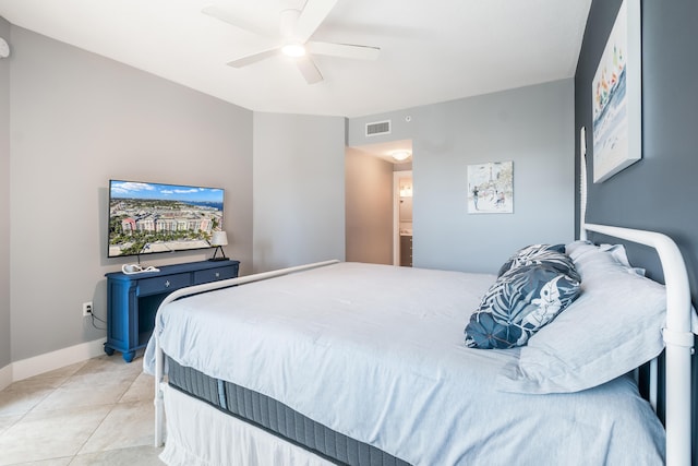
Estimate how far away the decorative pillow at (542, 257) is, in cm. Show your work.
Edge pixels: (497, 273), (578, 274)
True size ≈ 36.7 cm
Size in pixels = sqrt((578 - 497)^2 + (274 - 273)^2) = 81 px
Focal length ≈ 330 px
Distance = focal length * true size / size in pixels = 330 * 36.7 / 81 = 149.5 cm
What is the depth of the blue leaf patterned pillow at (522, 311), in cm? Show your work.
Edge pixels: (470, 348), (558, 268)
True size ≈ 37.1 cm
Size in pixels = sqrt((558 - 470)^2 + (348 - 268)^2) = 119 px
Distance = focal length * true size / size in pixels = 330 * 37.1 / 119 = 102.9 cm
